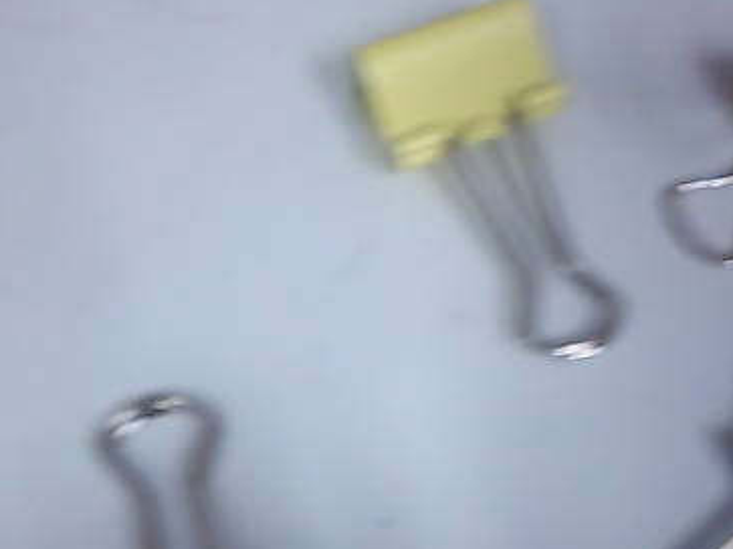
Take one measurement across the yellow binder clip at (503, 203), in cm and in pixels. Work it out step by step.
Real size ≈ 4.4 cm
Edge pixels: (439, 21), (558, 356)
Apparent size = √((558 - 439)² + (356 - 21)²) = 356 px
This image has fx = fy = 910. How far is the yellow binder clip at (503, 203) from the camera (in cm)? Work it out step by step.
Depth = focal length × real size / apparent size = 910 × 4.4 / 356 = 11.2 cm
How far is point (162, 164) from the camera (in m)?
0.12
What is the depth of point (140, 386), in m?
0.11
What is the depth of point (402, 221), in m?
0.12
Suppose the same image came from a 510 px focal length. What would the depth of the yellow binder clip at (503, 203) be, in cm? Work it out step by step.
Depth = focal length × real size / apparent size = 510 × 4.4 / 356 = 6.3 cm
